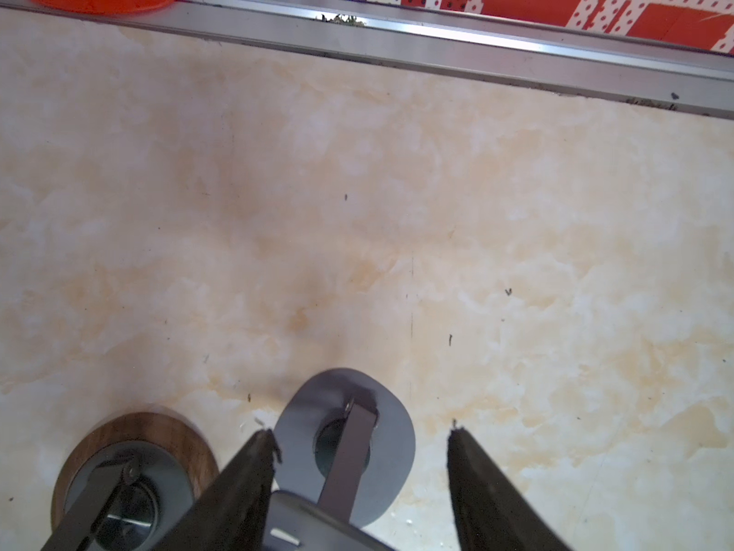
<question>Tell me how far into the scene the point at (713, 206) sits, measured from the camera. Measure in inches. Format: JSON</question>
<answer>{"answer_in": 8.4}</answer>
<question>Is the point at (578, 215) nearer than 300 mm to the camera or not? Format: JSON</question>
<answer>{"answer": true}</answer>
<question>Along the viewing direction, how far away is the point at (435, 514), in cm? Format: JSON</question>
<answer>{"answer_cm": 19.1}</answer>
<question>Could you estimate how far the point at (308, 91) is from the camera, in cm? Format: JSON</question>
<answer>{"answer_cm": 20.6}</answer>
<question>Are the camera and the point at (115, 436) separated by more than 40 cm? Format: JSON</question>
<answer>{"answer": false}</answer>
